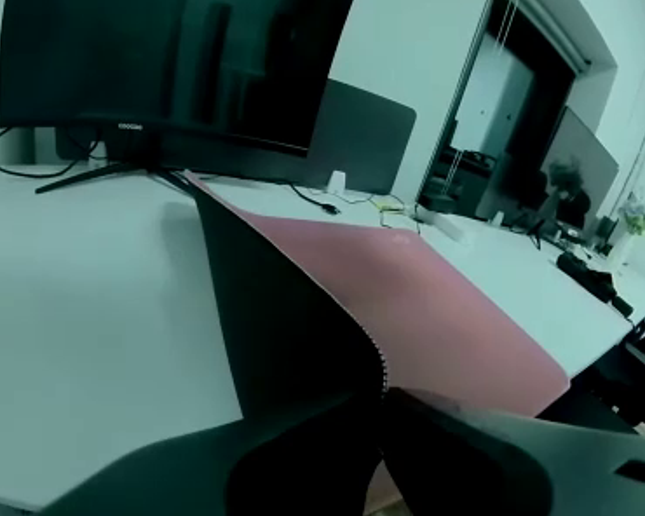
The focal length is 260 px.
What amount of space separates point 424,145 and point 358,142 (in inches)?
16.92

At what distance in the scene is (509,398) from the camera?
199mm

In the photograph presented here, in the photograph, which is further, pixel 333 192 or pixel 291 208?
pixel 333 192

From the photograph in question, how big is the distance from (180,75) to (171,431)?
1.593ft

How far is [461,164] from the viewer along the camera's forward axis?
114.0 cm

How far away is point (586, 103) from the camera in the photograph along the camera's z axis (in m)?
0.894

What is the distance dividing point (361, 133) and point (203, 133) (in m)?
0.362

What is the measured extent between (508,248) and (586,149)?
22.32 inches

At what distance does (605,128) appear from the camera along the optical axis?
0.883 metres

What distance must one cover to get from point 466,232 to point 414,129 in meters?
0.497

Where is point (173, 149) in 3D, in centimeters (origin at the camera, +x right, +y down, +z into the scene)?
(-32.6, -23.0, 52.8)

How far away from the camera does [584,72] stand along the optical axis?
858 mm

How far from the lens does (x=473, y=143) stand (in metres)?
1.130

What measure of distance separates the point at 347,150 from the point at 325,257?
0.373 meters

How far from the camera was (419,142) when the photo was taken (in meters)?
0.890

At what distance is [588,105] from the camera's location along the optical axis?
2.912ft

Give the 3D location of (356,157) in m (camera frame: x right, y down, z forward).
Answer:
(0.081, -0.256, 0.644)

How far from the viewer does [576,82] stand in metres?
0.924

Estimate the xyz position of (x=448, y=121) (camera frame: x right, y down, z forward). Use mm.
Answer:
(472, -543, 881)

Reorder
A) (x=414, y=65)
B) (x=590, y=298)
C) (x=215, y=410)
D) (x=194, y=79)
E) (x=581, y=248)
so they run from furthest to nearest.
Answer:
(x=581, y=248) > (x=414, y=65) > (x=590, y=298) > (x=194, y=79) > (x=215, y=410)

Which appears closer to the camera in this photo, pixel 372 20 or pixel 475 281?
pixel 475 281

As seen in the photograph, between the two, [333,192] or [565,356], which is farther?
[333,192]

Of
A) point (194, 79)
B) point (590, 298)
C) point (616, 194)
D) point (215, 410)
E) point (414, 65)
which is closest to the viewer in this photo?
point (215, 410)
